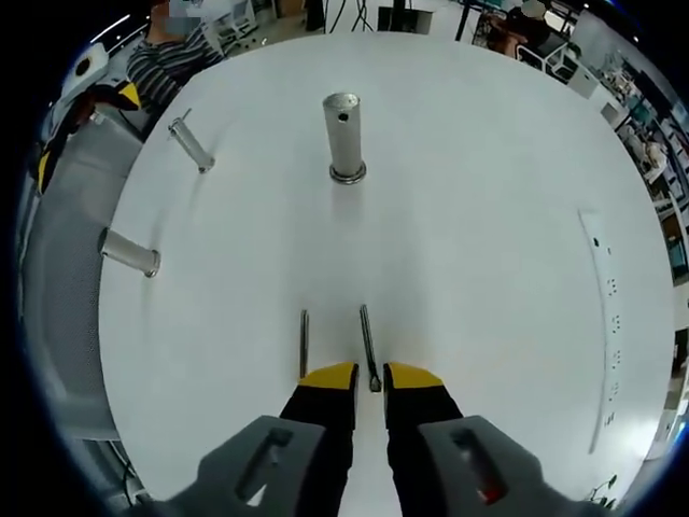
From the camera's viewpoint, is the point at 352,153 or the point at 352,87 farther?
the point at 352,87

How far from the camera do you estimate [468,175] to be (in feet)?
0.521

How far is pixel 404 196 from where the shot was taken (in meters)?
0.152

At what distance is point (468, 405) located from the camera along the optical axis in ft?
0.368

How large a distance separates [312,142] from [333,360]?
166 mm

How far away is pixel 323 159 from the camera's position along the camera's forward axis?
0.536 ft

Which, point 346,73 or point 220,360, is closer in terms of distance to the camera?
point 220,360

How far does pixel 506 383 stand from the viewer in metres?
0.114

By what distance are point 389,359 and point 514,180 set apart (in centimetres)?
18.1

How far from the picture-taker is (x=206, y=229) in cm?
14.9

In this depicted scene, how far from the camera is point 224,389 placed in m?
0.116

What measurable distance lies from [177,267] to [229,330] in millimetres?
75

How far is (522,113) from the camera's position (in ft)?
0.639

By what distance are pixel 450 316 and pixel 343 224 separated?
0.089m

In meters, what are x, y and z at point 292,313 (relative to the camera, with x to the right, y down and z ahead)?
(-0.041, 0.031, 0.131)

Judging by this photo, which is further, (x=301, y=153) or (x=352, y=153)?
(x=301, y=153)

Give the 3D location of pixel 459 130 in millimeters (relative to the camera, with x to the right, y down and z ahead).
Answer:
(95, -126, 175)
